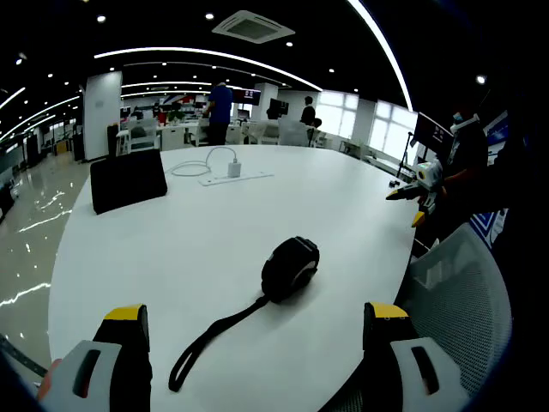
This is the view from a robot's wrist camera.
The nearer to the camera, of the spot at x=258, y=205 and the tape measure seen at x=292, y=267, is the tape measure seen at x=292, y=267.
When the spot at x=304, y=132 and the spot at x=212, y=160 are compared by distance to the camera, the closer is the spot at x=212, y=160.
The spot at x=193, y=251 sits 30.7 cm from the camera.
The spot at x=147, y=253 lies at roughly 27.6 cm from the camera.
